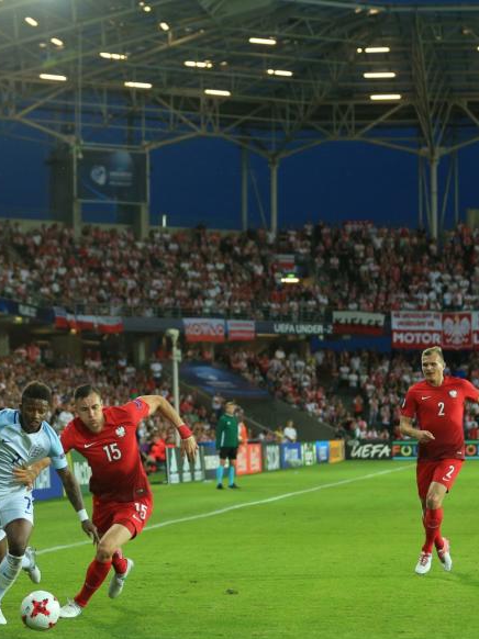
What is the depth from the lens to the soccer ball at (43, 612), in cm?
964.8
